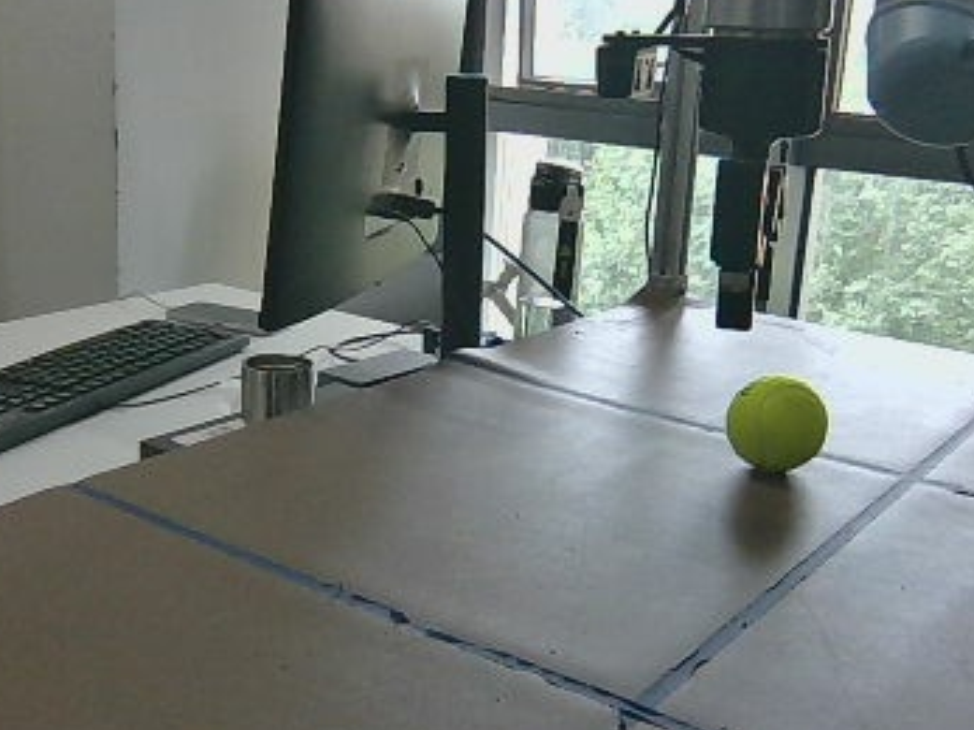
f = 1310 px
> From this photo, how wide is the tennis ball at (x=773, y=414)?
Somewhere near 6.5 cm.
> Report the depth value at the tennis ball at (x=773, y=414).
Close to 87.6 cm.
